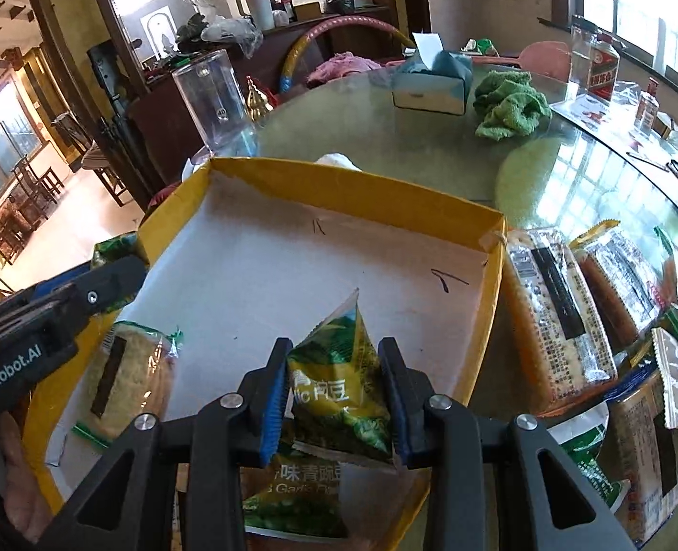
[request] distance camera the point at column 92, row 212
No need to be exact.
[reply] 1959 millimetres
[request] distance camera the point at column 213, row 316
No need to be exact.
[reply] 173 millimetres
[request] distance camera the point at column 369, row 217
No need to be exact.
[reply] 188 millimetres
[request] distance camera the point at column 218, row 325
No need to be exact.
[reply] 168 millimetres
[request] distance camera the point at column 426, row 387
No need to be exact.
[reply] 86 millimetres
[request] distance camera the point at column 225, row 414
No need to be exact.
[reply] 70 millimetres
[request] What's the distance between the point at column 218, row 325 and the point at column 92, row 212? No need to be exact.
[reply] 2892 millimetres
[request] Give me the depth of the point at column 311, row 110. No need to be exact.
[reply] 339 millimetres
